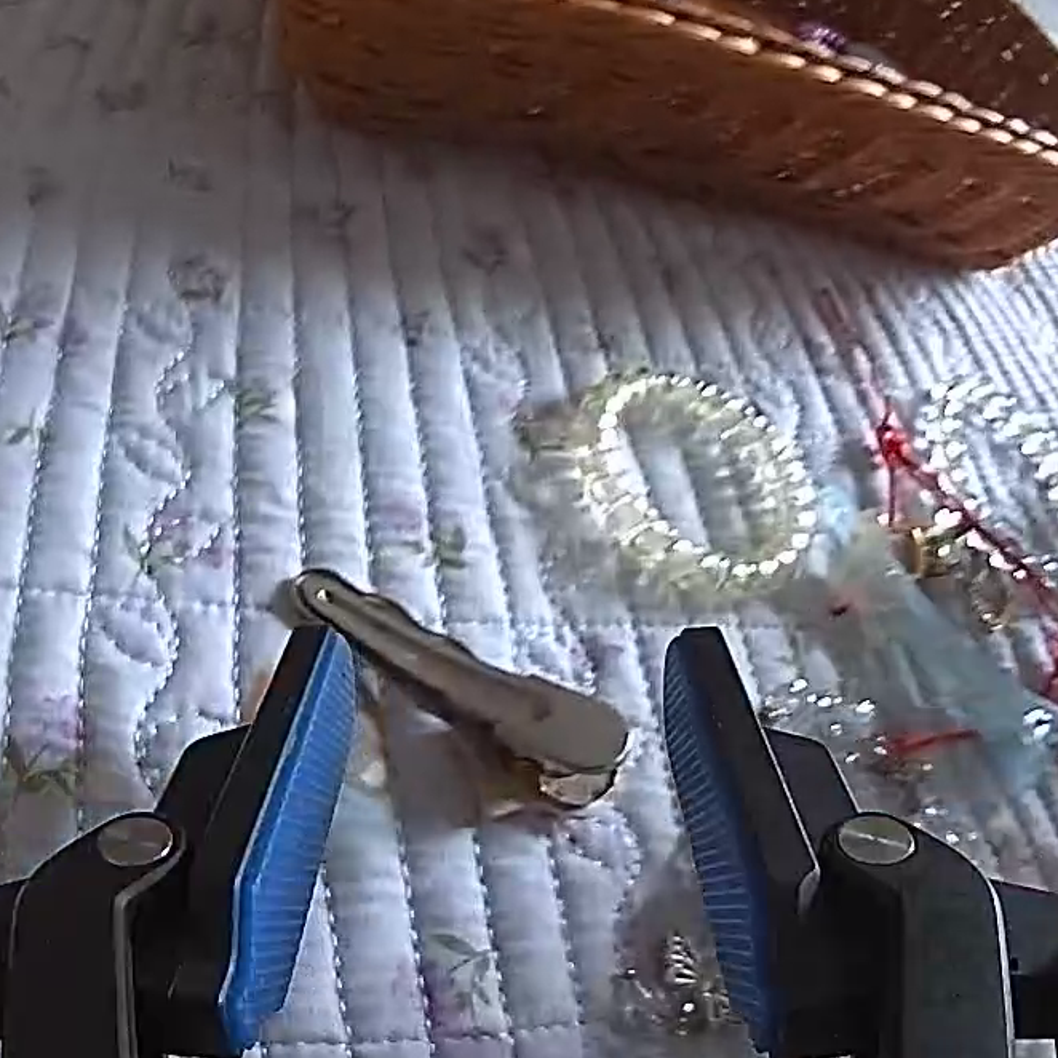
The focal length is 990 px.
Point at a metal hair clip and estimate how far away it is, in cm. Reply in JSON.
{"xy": [459, 692], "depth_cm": 14.3}
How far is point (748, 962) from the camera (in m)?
0.07
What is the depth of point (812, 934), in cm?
7.1
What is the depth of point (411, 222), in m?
0.22
